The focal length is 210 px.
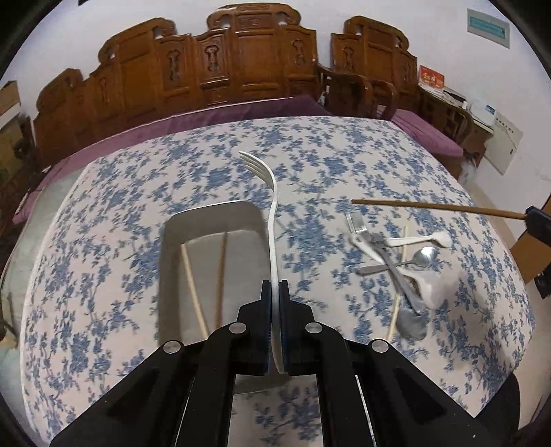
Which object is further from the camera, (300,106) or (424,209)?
(300,106)

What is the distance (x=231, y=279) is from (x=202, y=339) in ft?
0.27

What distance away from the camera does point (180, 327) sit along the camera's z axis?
0.21 meters

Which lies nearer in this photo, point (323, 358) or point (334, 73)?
point (323, 358)

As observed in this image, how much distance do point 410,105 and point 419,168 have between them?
1204mm

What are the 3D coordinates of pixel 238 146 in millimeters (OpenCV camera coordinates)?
(-83, -200, 449)

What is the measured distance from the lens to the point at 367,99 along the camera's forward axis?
607 millimetres

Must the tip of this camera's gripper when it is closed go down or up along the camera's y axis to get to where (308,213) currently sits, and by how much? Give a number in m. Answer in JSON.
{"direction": "up", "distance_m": 0.067}

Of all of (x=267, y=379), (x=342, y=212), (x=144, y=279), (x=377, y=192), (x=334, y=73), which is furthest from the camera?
(x=334, y=73)

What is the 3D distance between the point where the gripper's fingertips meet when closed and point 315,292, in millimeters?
125

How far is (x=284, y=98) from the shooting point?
1007 mm

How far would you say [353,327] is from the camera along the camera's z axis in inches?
8.33

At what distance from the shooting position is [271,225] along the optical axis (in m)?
0.15

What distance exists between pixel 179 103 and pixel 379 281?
1.25 m

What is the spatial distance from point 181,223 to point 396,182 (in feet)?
1.32

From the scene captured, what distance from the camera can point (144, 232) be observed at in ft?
0.97

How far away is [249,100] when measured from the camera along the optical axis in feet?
3.33

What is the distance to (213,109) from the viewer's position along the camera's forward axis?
93.2cm

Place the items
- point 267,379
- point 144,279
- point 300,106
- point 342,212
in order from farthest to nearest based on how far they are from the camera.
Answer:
point 300,106 → point 342,212 → point 144,279 → point 267,379

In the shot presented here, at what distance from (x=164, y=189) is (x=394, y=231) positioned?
412mm

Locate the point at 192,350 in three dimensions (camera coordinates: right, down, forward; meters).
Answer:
(-0.034, 0.048, 0.072)

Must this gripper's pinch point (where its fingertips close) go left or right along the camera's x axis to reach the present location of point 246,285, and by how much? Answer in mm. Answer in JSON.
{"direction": "left", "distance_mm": 33}

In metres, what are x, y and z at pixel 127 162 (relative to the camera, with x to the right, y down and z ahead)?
(-0.394, -0.192, 0.442)

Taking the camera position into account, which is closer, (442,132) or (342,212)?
(342,212)

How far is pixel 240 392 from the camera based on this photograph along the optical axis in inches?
6.65

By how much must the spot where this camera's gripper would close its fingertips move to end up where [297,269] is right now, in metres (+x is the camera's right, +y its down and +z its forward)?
(0.028, 0.009, 0.130)

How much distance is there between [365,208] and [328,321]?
200mm
